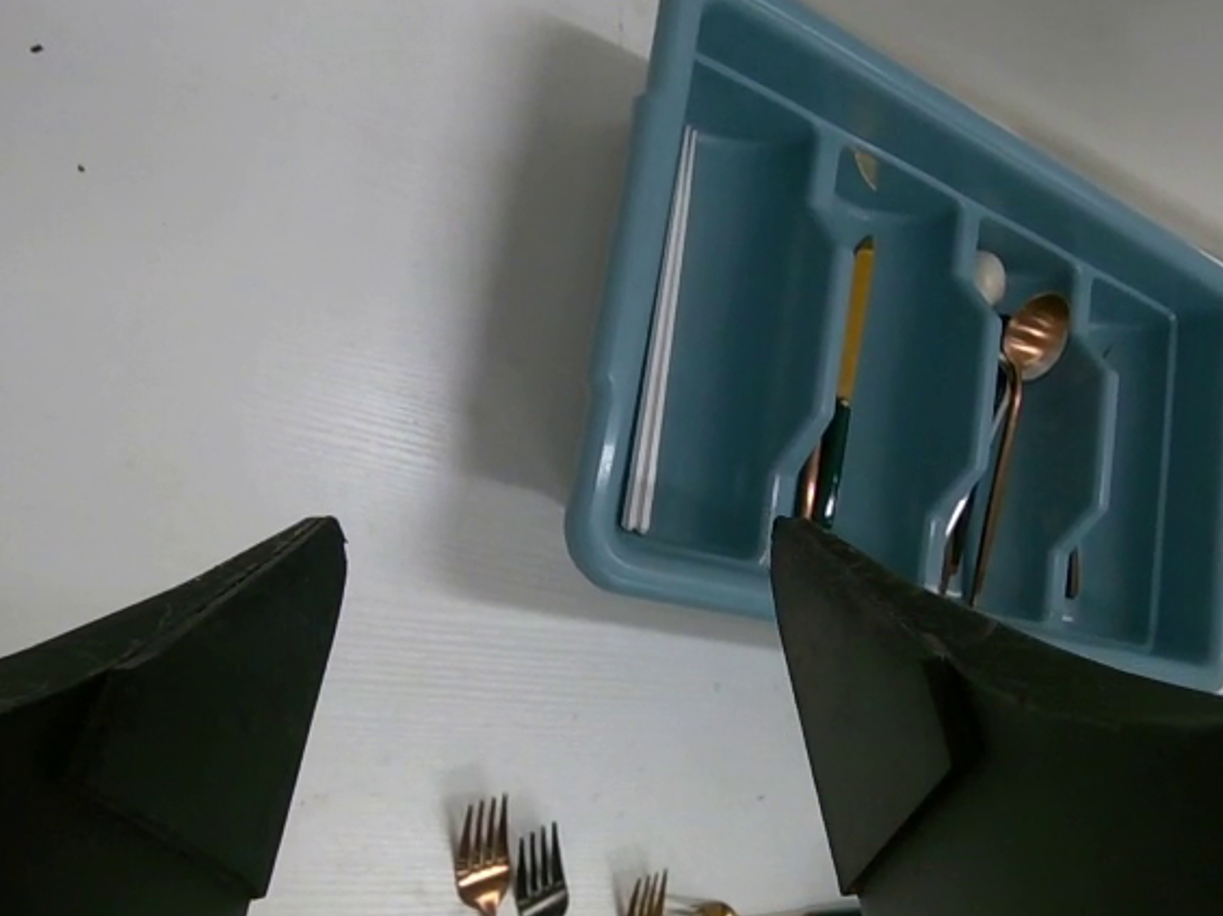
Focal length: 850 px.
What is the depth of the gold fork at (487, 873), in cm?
40.9
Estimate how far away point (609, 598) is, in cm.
44.9
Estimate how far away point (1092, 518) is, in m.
0.536
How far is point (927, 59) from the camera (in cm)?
57.0
